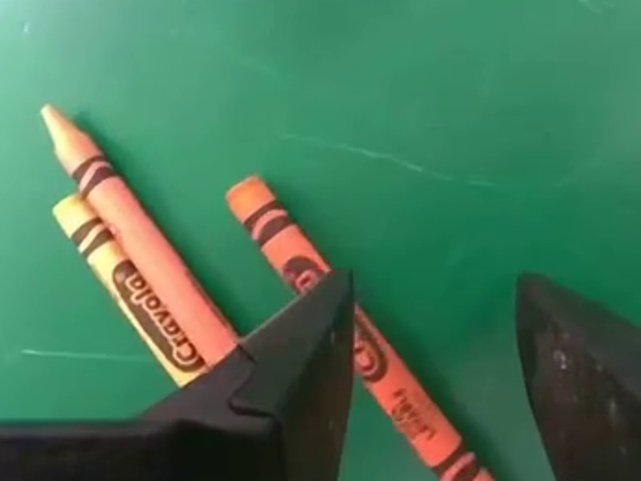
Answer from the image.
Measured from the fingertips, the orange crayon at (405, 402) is 24 millimetres away.
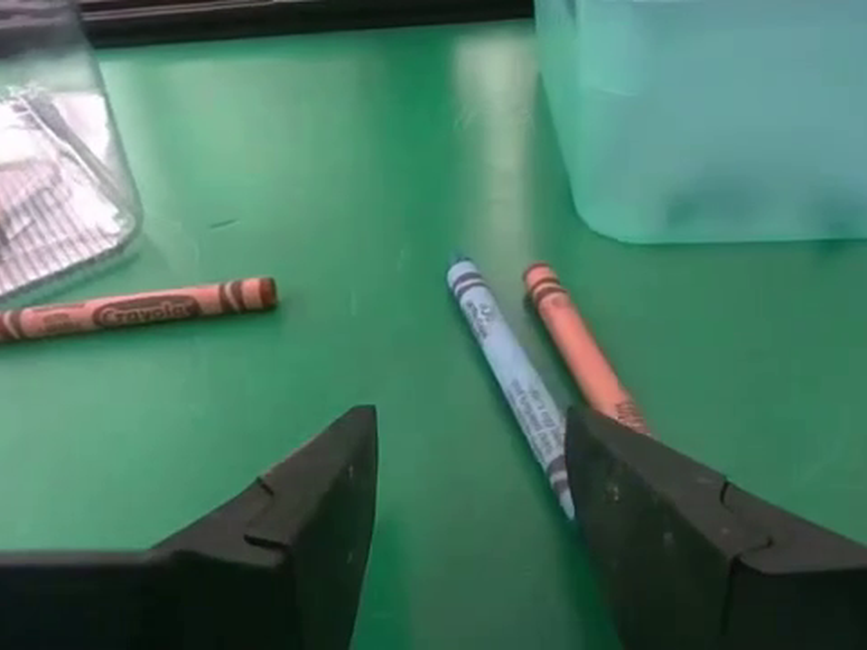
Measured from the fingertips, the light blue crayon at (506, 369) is 26 millimetres away.
